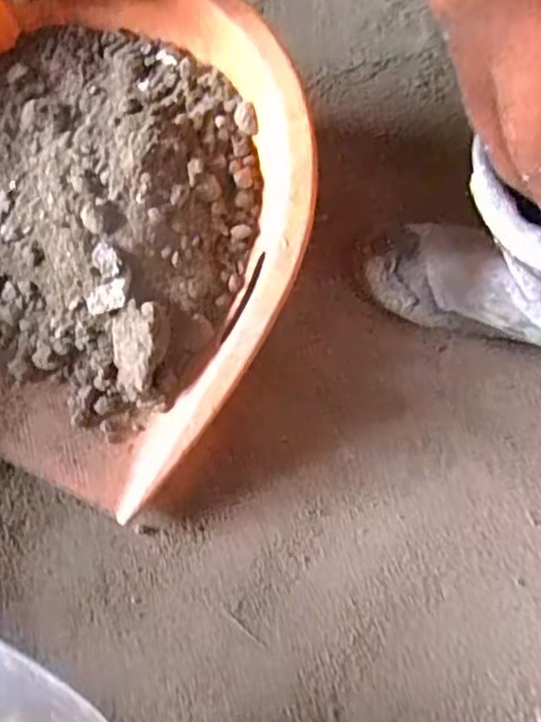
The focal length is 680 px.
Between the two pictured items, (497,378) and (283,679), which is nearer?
(283,679)

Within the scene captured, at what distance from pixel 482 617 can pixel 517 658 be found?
0.037 m

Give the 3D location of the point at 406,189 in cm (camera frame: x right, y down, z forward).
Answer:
(12.9, -16.9, 69.5)

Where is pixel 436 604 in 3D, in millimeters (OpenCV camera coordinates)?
(126, 190, 556)

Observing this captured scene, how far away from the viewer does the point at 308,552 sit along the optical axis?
55.2 centimetres

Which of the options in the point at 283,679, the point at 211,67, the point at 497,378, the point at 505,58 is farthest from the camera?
the point at 497,378

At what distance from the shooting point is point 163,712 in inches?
19.54

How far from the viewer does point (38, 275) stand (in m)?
0.552

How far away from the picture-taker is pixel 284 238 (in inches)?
20.25

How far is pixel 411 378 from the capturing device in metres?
0.629

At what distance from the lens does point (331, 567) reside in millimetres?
552

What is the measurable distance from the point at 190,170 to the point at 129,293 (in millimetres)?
113

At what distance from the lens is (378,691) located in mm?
528

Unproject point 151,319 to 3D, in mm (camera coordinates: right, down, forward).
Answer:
(-93, -32, 512)

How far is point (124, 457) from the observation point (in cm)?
54.1

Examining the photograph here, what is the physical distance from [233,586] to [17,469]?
7.80 inches

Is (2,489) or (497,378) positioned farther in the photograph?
(497,378)

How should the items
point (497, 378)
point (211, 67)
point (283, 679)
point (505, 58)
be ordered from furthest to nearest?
point (497, 378), point (211, 67), point (283, 679), point (505, 58)

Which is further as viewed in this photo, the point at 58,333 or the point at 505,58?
the point at 58,333

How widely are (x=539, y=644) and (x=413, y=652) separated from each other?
98 mm

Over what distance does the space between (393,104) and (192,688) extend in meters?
0.589

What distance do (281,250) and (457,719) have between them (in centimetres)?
37.2

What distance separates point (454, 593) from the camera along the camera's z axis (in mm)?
562
